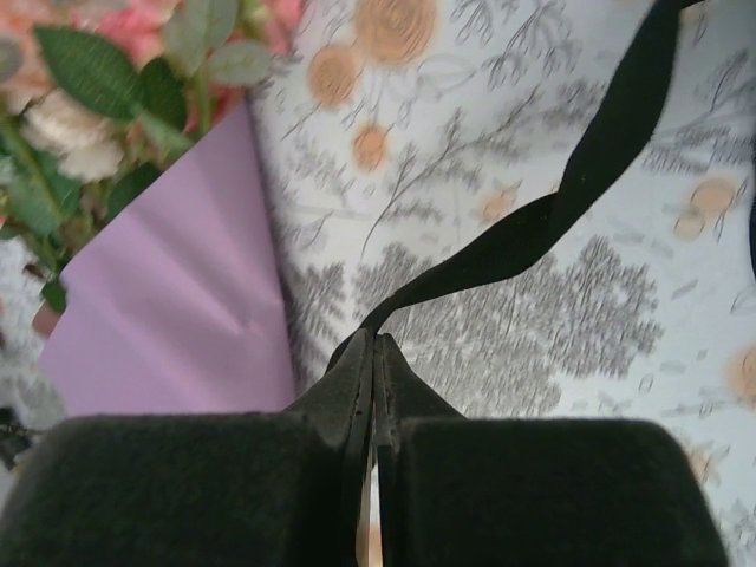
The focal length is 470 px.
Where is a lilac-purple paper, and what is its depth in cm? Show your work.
Location: (171, 327)
Opposite edges: (66, 283), (273, 255)
Apparent size = √((273 - 66)² + (283 - 255)²) = 209 px
Actual size ≈ 11.6 cm
Distance from the camera = focal length × actual size / apparent size = 470 × 11.6 / 209 = 26.1 cm
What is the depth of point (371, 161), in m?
0.224
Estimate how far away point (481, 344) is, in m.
0.221
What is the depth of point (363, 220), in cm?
23.6
